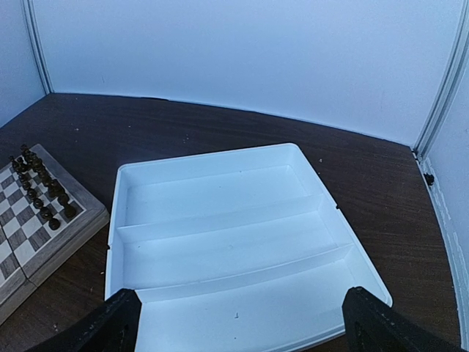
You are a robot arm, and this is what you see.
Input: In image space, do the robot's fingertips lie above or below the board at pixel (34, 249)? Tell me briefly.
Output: In the picture, the robot's fingertips are below the board at pixel (34, 249).
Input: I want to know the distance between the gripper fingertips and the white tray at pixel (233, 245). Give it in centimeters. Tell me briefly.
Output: Estimated at 19.6 cm.
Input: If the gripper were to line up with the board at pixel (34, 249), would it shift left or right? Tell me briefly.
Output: The answer is left.
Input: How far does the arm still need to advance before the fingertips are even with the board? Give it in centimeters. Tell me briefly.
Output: Something like 10.9 cm.
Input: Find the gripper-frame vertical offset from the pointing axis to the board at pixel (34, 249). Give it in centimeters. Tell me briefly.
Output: Move the gripper 9.2 cm down.
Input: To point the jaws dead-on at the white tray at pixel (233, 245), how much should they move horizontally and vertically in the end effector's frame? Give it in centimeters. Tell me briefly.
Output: Shift 0.8 cm left and 10.5 cm down.
